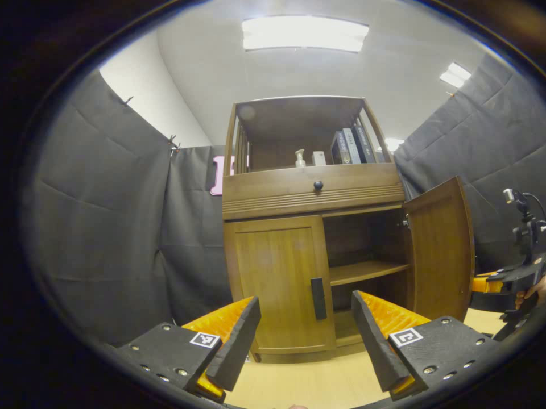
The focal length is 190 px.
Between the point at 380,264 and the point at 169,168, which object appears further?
the point at 169,168

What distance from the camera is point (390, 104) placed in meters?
1.923

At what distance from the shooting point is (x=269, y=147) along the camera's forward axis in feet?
3.389

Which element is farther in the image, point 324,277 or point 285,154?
point 285,154

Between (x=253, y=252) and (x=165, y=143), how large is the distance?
4.398 feet

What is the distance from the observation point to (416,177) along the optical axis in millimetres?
1140

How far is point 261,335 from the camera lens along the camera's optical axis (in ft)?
1.343

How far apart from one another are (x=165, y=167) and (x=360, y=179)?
1.335 metres

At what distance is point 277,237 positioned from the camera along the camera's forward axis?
50.8 cm

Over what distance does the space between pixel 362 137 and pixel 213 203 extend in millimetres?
1008

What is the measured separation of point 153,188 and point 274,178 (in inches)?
37.71

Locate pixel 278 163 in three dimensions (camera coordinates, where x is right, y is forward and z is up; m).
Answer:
(0.026, 1.002, 0.263)

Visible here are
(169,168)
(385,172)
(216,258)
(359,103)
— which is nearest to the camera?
(385,172)

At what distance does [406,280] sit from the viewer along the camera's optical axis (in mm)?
459

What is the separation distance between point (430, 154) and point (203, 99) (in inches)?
111.70

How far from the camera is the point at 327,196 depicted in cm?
52.0

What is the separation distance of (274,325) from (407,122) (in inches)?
139.06

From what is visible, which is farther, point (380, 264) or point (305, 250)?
point (380, 264)

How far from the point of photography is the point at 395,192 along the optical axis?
1.614ft

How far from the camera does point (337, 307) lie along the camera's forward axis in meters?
0.739

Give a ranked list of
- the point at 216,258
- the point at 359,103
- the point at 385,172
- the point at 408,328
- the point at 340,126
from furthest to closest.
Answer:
1. the point at 216,258
2. the point at 340,126
3. the point at 359,103
4. the point at 385,172
5. the point at 408,328

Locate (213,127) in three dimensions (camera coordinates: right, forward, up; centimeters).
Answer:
(-105.3, 272.3, 145.8)

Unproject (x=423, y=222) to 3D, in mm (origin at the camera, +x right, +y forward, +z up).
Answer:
(434, 395, -60)
